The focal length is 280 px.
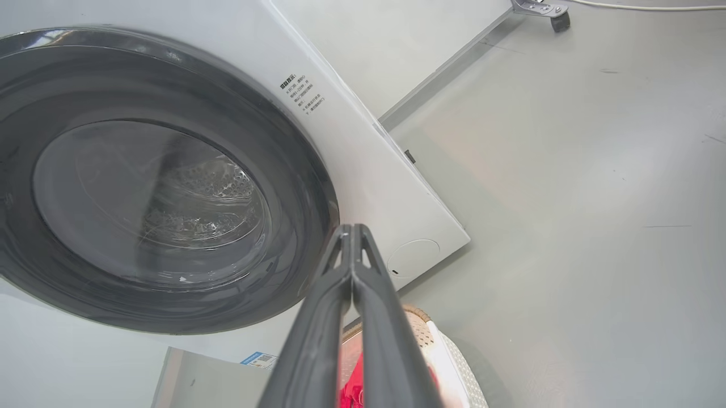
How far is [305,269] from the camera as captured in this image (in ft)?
1.474

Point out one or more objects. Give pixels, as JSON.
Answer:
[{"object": "basket", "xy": [418, 322]}]

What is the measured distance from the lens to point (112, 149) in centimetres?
33.8

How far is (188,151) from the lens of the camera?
0.369 meters

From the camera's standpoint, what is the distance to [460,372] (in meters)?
0.360
